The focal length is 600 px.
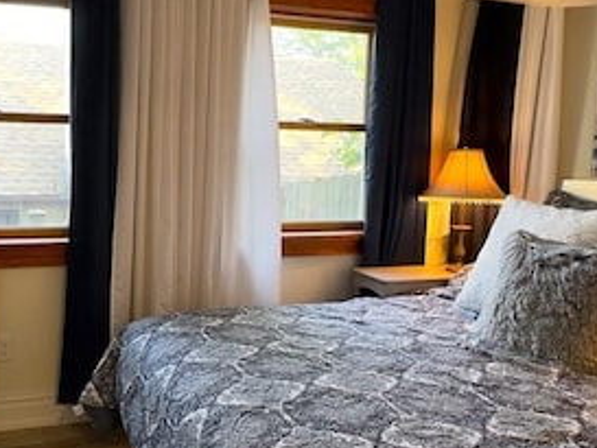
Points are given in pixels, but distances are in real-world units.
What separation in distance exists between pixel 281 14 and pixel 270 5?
0.10 meters

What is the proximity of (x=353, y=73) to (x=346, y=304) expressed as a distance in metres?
1.31

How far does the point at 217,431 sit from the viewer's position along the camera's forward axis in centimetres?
139

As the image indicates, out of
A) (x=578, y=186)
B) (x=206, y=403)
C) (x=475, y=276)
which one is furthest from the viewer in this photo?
(x=578, y=186)

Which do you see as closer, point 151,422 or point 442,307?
point 151,422

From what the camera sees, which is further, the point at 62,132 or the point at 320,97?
the point at 320,97

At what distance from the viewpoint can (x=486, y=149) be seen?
335 centimetres

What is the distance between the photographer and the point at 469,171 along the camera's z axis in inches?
124

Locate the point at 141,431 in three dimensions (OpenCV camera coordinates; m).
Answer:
(-0.47, 0.62, 1.76)

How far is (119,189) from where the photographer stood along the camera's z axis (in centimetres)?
250

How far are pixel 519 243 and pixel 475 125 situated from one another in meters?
1.36

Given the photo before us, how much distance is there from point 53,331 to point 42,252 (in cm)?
37

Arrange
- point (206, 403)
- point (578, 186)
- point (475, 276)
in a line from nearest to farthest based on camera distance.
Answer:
point (206, 403)
point (475, 276)
point (578, 186)

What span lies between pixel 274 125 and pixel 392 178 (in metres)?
0.71

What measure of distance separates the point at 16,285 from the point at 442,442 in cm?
186

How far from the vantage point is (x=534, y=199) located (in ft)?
10.6

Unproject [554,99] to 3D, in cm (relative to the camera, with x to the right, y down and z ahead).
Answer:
(112, -58, 315)

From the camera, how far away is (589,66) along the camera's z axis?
3075 millimetres

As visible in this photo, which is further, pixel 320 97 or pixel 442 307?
pixel 320 97

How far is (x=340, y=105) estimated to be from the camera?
3243 mm

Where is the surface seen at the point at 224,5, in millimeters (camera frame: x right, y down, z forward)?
(-340, -974, 2666)

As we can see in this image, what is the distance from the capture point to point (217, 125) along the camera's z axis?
270cm

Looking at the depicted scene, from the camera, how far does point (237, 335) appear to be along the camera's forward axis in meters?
2.01
